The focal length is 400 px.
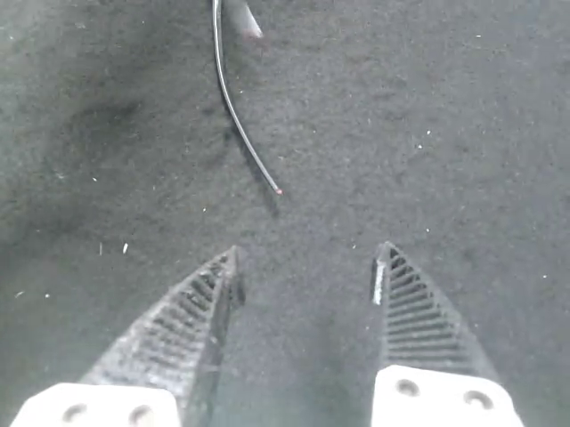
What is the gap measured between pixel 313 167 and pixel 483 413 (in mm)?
140

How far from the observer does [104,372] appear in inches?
3.19

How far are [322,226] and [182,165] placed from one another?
2.89 inches

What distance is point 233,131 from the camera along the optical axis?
0.665ft

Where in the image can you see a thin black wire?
[240,125]

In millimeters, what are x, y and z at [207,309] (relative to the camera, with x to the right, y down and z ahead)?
(-18, 26, 102)

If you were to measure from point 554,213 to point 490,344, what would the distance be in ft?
0.250

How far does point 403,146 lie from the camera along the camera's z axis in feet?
0.681

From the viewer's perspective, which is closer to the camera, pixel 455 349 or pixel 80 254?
pixel 455 349

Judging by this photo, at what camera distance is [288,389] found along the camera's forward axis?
0.164 metres

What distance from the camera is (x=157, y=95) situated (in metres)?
0.206

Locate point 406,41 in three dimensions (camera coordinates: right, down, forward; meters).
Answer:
(0.072, -0.095, 0.232)

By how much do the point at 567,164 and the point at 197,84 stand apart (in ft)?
0.647

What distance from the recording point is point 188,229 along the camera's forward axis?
184 millimetres

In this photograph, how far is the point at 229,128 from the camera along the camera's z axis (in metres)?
0.203

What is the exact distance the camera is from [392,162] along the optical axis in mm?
204

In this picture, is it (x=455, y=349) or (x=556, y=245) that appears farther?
(x=556, y=245)

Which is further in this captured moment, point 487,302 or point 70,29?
point 70,29
